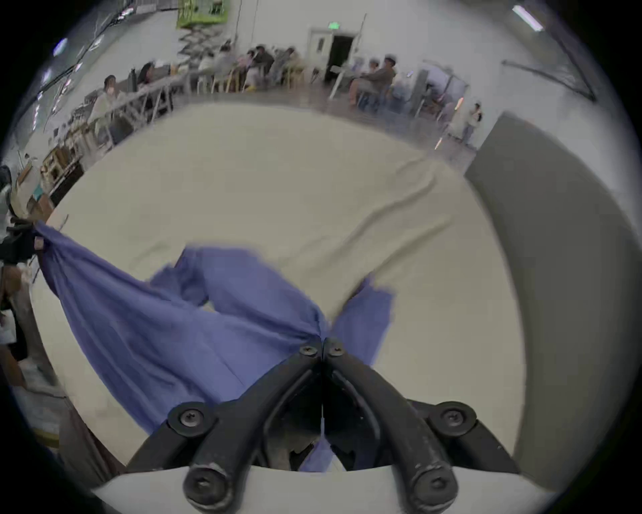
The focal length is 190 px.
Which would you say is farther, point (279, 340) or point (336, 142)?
point (336, 142)

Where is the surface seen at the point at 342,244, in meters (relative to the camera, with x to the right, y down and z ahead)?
(0.043, -0.026, 0.371)

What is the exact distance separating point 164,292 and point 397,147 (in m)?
0.99

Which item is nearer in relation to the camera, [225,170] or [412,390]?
[412,390]

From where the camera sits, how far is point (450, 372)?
0.858 ft

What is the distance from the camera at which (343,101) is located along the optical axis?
2.96 m

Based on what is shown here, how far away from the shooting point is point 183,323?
0.16 metres

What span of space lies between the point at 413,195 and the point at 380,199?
150 mm

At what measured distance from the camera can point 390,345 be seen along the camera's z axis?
0.916 ft

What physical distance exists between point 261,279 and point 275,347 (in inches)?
2.86

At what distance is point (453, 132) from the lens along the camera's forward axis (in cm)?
427.0

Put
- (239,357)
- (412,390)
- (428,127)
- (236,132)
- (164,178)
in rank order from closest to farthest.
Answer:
(239,357), (412,390), (164,178), (236,132), (428,127)

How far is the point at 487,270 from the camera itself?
1.412 ft

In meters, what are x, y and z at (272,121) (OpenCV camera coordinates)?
(-0.215, -0.594, 0.681)

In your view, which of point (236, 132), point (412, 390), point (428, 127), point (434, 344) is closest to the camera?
point (412, 390)

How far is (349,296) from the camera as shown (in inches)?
12.34

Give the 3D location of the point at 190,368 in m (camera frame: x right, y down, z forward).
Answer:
(-0.130, 0.111, 0.139)

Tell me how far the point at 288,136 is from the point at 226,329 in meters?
0.68

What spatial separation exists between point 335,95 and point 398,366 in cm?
441.3

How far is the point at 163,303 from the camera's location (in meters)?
0.16

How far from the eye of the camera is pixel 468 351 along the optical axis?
0.29 meters

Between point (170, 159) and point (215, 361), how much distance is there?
65.5 cm
